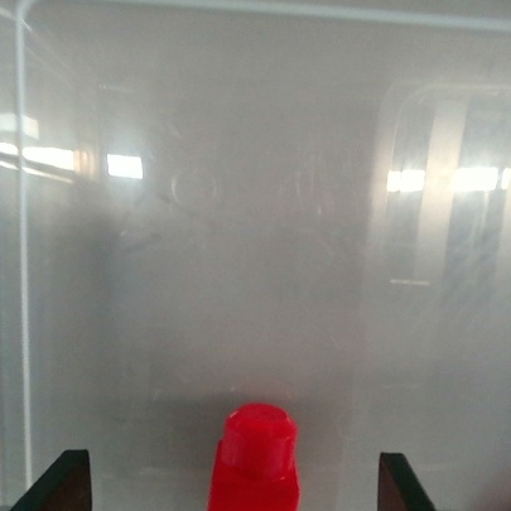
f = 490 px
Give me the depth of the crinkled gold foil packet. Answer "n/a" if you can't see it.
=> n/a
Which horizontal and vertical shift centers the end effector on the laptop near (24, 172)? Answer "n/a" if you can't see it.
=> n/a
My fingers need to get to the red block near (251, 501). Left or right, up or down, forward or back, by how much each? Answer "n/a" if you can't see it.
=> Right: 0.6 centimetres, down: 0.7 centimetres, forward: 0.1 centimetres
